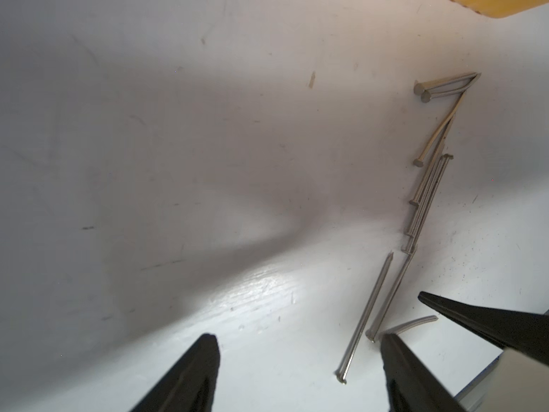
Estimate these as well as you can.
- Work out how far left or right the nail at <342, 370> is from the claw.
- right 2.7 centimetres
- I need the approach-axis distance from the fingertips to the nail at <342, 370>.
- around 3.6 centimetres
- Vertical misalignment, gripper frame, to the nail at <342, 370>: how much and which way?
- down 7.7 centimetres
